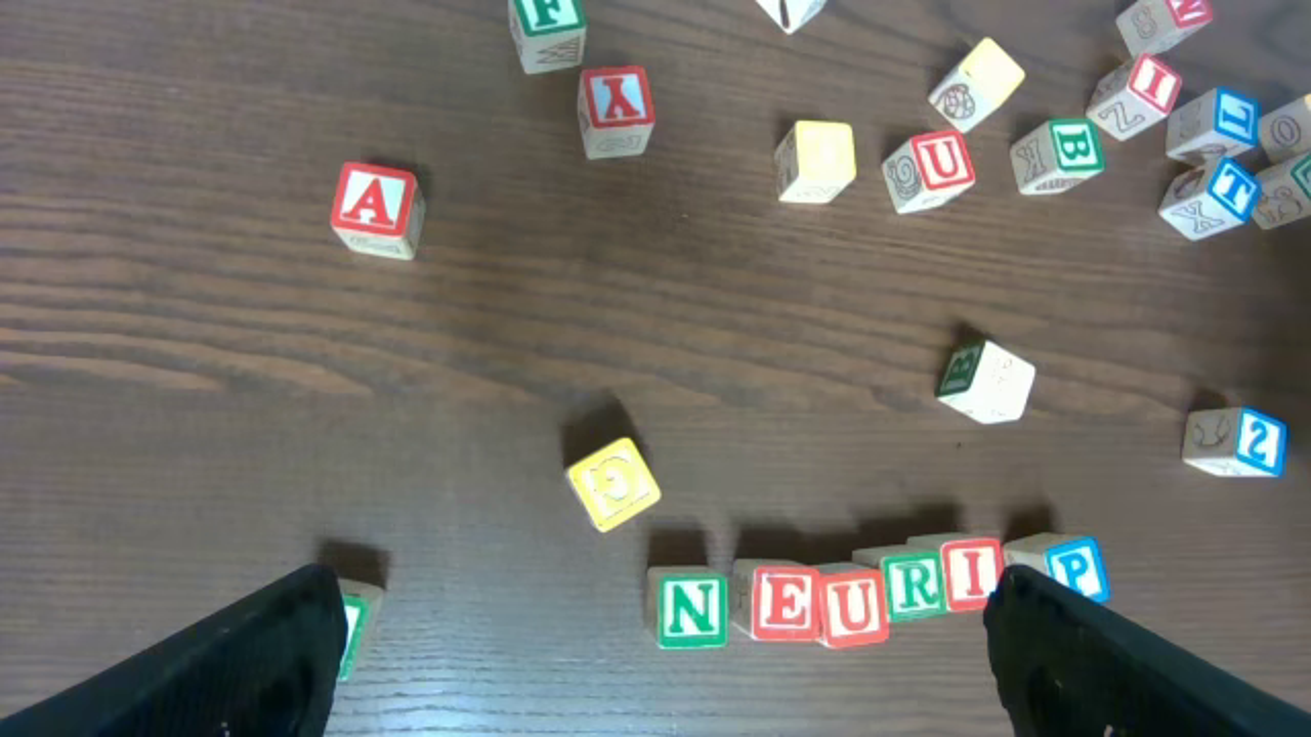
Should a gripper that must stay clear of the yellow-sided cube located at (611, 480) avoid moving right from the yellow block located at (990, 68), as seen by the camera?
No
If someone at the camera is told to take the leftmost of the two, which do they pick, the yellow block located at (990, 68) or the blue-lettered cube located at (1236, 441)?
The yellow block
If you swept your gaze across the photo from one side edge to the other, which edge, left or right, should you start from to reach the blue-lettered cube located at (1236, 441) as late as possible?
Left
